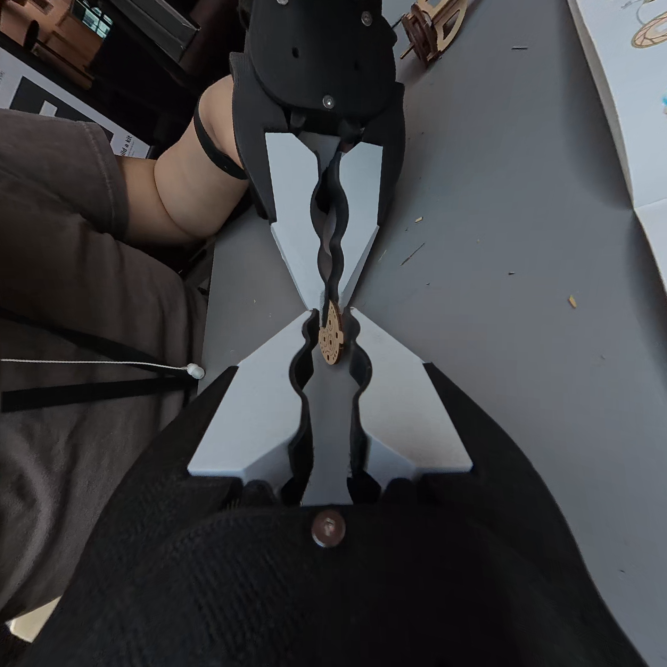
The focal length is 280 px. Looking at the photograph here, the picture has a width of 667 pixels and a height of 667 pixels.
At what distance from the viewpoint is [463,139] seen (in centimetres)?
16.1

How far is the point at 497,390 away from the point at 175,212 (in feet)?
1.266

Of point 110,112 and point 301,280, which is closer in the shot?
point 301,280

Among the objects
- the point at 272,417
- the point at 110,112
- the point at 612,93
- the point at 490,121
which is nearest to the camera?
the point at 272,417

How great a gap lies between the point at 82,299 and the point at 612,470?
368 millimetres

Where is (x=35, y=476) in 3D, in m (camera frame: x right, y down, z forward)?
(-0.219, 0.105, 0.205)

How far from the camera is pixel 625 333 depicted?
0.095 metres

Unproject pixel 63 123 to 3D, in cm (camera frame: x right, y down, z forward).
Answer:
(-27.6, -21.5, 28.6)

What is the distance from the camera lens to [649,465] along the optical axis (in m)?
0.084

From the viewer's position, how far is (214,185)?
0.979 feet

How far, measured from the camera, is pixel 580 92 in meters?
0.126

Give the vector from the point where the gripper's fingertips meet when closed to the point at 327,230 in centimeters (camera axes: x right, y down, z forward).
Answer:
(-0.3, -6.3, 5.4)

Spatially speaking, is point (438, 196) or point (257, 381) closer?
point (257, 381)

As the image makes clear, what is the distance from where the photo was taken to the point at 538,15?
15.1 centimetres

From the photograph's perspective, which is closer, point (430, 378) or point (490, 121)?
point (430, 378)

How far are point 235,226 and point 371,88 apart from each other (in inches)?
10.24

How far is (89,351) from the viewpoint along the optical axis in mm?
249

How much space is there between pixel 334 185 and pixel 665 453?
16.7 cm

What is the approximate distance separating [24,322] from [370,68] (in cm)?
30.4

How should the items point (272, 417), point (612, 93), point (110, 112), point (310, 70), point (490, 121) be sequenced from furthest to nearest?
point (110, 112) → point (490, 121) → point (310, 70) → point (612, 93) → point (272, 417)

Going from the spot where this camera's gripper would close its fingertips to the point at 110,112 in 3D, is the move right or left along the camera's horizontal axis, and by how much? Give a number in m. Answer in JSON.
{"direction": "left", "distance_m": 0.519}

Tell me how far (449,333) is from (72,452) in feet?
0.969

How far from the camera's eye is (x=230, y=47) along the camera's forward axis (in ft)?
2.497

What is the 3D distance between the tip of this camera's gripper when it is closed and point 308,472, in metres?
0.098

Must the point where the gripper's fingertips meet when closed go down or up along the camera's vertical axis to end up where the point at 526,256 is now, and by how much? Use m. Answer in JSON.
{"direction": "up", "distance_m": 0.020}

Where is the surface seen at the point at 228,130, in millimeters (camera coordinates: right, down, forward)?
(-70, -136, 188)

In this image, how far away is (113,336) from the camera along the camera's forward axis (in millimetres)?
267
